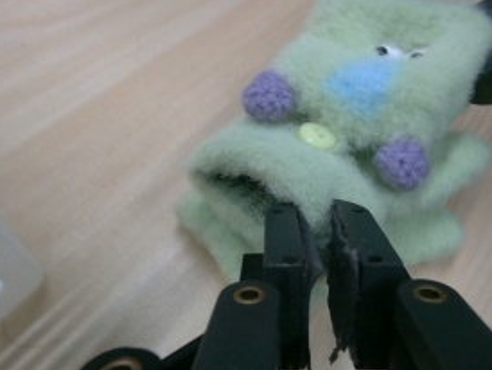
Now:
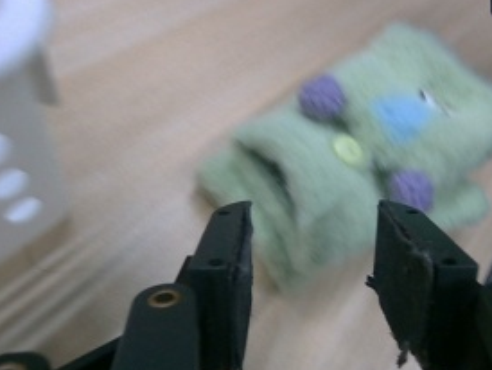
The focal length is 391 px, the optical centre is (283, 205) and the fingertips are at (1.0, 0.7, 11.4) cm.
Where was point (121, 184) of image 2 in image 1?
[98, 240]
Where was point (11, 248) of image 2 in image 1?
out of view
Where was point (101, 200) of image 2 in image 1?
[78, 261]
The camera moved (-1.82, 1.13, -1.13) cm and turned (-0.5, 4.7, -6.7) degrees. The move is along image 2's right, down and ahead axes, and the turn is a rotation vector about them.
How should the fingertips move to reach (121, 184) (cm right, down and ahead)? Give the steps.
Same point in image 1: (98, 240)
Lens distortion: small
Without the rotation = (98, 240) rotated by (0.5, -4.7, 6.7) degrees = (54, 213)
Shift in x = 54 - 121 = -67 px
Pixels from centre = 54 - 283 = -229 px
Depth = (focal length · move right - pixels from centre · move ahead) / shift = (391 · (-1.82) - (-229) · (-1.13)) / (-67) = (-711.62 - 258.77) / (-67) = -970.39 / (-67) = 14.5 cm
Right of the camera = (x - centre x) · depth / focal length = (121 - 283) · 14.5 / 391 = -6.0 cm
Down from the camera = (y - centre y) · depth / focal length = (184 - 205) · 14.5 / 391 = -0.8 cm
From the fingertips = (right, down, depth) - fingertips = (-6.0, -0.8, 14.5) - (1.0, 0.7, 11.4) = (-7.0, -1.5, 3.1) cm
Between the fingers? no
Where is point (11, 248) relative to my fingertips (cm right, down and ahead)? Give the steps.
Same point in image 1: out of view, so can't triangulate
Depth by eye ≈ 11.9 cm
Right of the camera = (x - centre x) · depth / focal length = (11 - 283) · 11.9 / 391 = -8.3 cm
Down from the camera = (y - centre y) · depth / focal length = (248 - 205) · 11.9 / 391 = 1.3 cm
From the fingertips = (right, down, depth) - fingertips = (-8.3, 1.3, 11.9) - (1.0, 0.7, 11.4) = (-9.3, 0.6, 0.5) cm
Between the fingers? no
